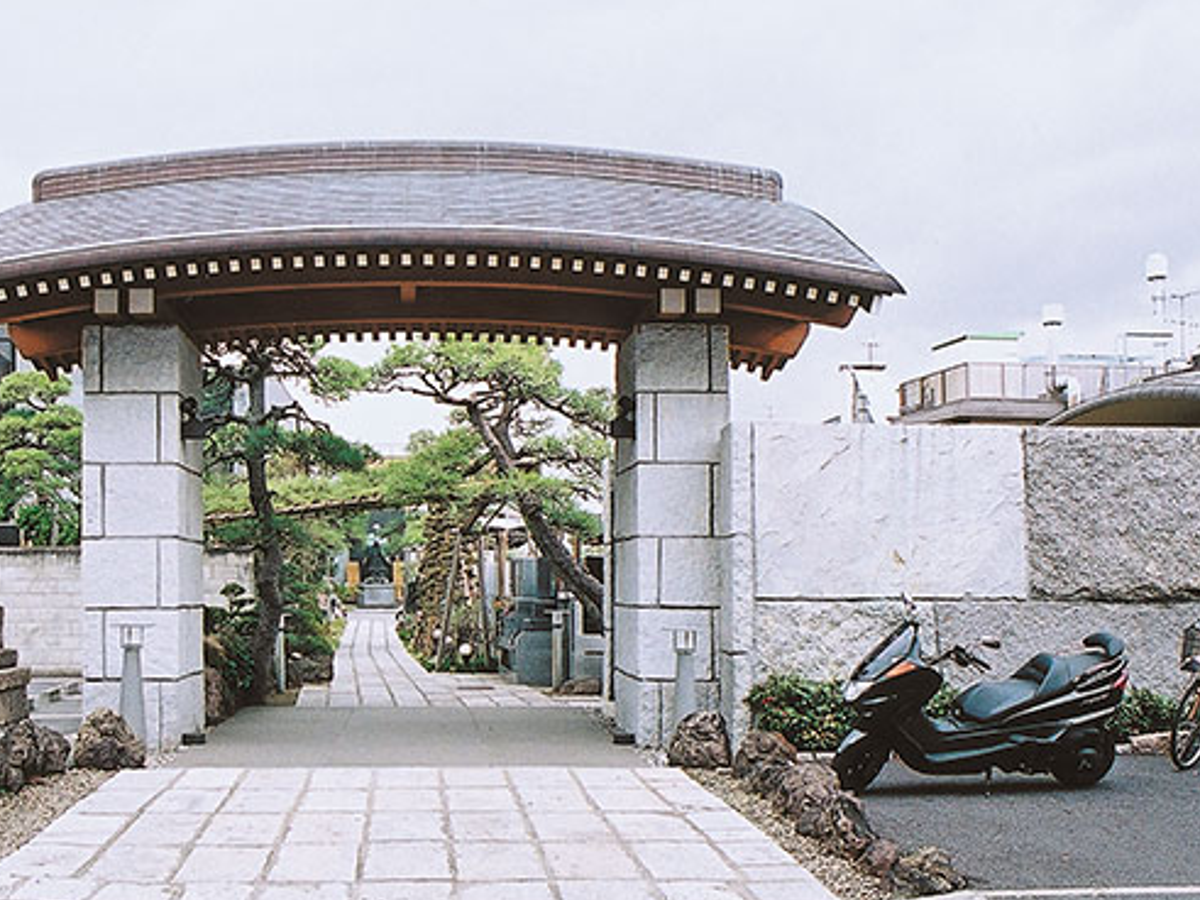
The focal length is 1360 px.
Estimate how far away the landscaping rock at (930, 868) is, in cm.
667.8
